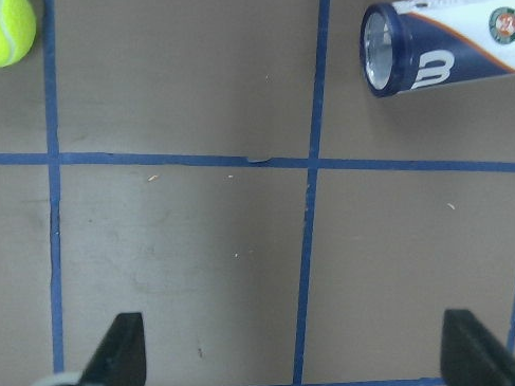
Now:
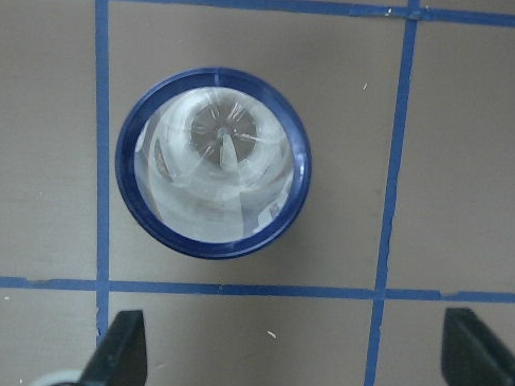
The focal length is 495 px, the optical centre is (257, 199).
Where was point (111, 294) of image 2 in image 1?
[320, 171]
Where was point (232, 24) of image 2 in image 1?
out of view
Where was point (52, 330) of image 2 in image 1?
[267, 205]
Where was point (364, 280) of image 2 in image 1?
out of view
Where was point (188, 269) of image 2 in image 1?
[386, 147]
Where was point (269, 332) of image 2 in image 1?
[449, 204]
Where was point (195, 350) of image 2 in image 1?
[387, 221]
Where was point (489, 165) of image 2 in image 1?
out of view
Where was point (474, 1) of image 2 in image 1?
out of view
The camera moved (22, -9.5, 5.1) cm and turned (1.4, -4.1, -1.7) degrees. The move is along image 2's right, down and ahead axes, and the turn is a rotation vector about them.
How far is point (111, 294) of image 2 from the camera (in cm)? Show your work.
Match in image 1: (320, 171)
Lens distortion: small
Corrected for the turn = (320, 171) rotated by (-1.4, 4.1, 1.7) degrees = (357, 185)
Shift in x = 357 − 111 = 246 px
Pixels from centre = 357 − 257 = 100 px
Depth = (focal length × move right − pixels from centre × move ahead) / shift = (495 × 22 − 100 × 5.1) / 246 = (10890 − 510) / 246 = 10380 / 246 = 42.2 cm
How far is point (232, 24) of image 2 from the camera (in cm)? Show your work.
Match in image 1: out of view, so can't triangulate
Depth ≈ 38.9 cm
